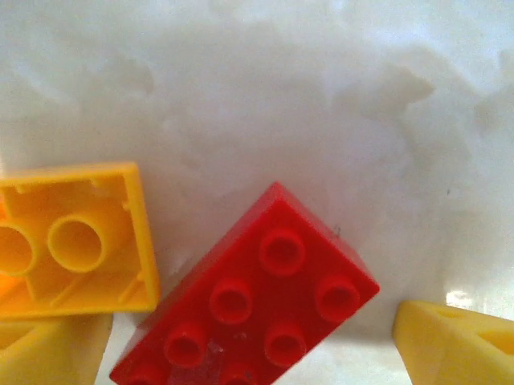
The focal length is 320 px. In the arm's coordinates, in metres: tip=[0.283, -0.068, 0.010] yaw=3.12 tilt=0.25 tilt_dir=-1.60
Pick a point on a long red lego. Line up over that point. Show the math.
Long red lego: pixel (281, 281)
Spot straight below the gripper: (254, 310)
Error right in the picture: about 0.006 m
Error up in the picture: about 0.020 m
Picture right, in the arm's axes = (cos(yaw), sin(yaw)) = (cos(3.12), sin(3.12)) = (-1.000, 0.022)
Picture up, in the arm's axes = (-sin(yaw), cos(yaw)) = (-0.022, -1.000)
Move = error right * picture right + error up * picture up = 0.006 * (-1.000, 0.022) + 0.020 * (-0.022, -1.000) = (-0.006, -0.020) m
Target = tip + move = (0.283, -0.068) + (-0.006, -0.020) = (0.277, -0.088) m
Distance to move = sqrt((-0.006)^2 + (-0.020)^2) = 0.021 m
Already lined up (within 0.02 m)? 0.021 >= 0.02, so no
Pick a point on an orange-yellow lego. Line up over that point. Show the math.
Orange-yellow lego: pixel (77, 250)
Spot straight below the gripper: (254, 310)
Error right in the picture: about -0.040 m
Error up in the picture: about 0.026 m
Picture right, in the arm's axes = (cos(yaw), sin(yaw)) = (cos(3.12), sin(3.12)) = (-1.000, 0.022)
Picture up, in the arm's axes = (-sin(yaw), cos(yaw)) = (-0.022, -1.000)
Move = error right * picture right + error up * picture up = -0.040 * (-1.000, 0.022) + 0.026 * (-0.022, -1.000) = (0.039, -0.027) m
Target = tip + move = (0.283, -0.068) + (0.039, -0.027) = (0.322, -0.095) m
Distance to move = sqrt(0.039^2 + (-0.027)^2) = 0.047 m
Already lined up (within 0.02 m)? 0.047 >= 0.02, so no
